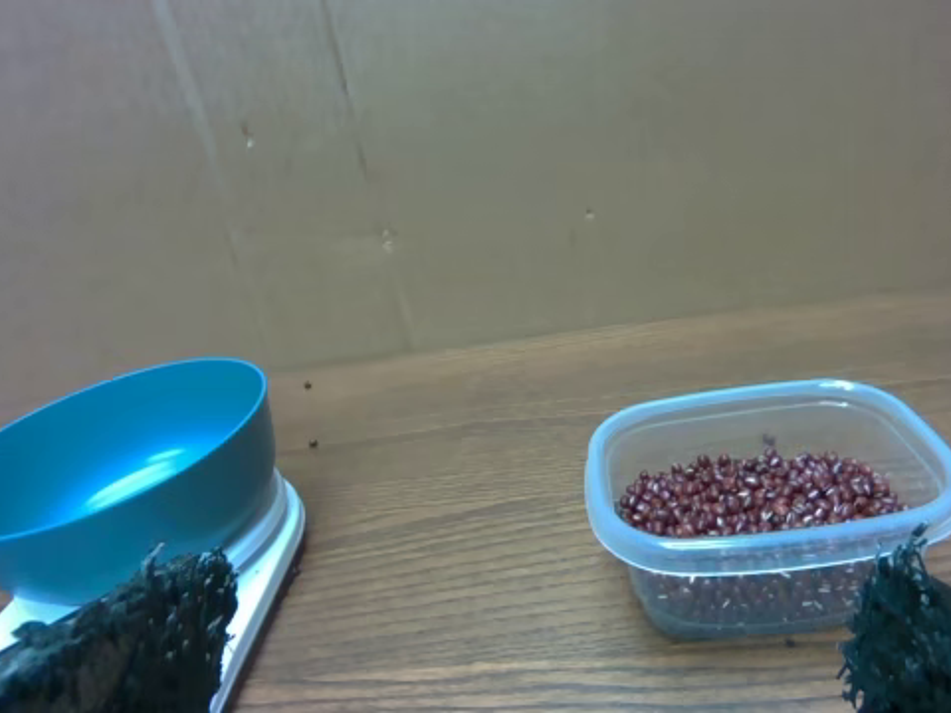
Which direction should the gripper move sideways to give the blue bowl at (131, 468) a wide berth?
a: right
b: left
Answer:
a
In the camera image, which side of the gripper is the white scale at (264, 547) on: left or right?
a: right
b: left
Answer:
b
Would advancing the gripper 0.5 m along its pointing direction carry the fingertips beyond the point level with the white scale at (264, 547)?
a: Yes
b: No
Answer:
a
